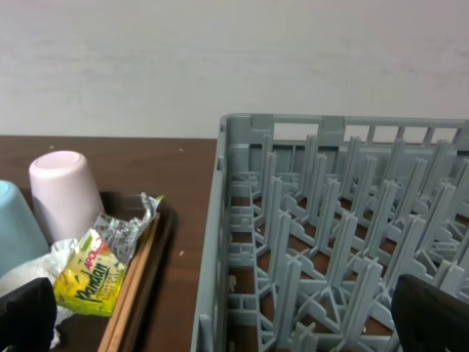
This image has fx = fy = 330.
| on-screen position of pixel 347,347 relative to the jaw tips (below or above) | Below. |
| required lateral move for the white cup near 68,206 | Left. |
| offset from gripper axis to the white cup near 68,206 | Left: 6.3 inches, down: 3.5 inches. |
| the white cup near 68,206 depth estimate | 13.2 inches. |
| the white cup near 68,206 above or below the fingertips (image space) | Above. |
